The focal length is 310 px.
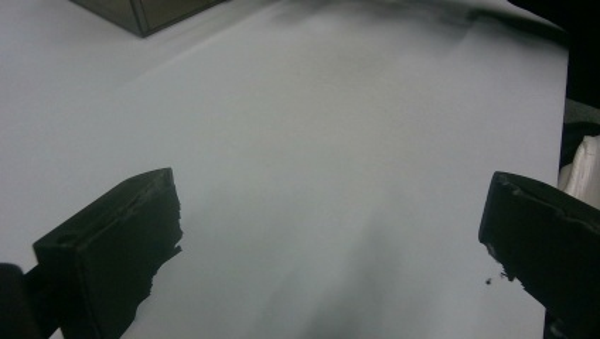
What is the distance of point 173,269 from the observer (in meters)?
0.145

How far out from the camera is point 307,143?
0.670 feet

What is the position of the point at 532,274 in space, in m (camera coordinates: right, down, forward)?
(0.053, 0.024, 0.069)

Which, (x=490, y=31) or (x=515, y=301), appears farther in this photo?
(x=490, y=31)

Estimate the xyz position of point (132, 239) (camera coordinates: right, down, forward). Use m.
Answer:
(-0.037, 0.015, 0.067)

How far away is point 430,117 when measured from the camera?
0.766 ft

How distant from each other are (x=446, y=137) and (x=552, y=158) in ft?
0.253

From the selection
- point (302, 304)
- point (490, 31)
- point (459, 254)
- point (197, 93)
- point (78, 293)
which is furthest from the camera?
point (490, 31)

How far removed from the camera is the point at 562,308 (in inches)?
2.49

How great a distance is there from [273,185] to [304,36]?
177 mm

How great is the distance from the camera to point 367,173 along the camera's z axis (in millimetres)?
194

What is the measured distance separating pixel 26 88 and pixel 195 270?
0.188m

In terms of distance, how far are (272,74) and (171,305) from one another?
0.182 metres

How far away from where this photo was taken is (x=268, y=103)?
22.5cm

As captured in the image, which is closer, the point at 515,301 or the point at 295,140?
the point at 515,301

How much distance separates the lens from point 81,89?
0.217 metres

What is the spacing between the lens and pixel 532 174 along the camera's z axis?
0.207 metres

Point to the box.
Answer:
(142,12)
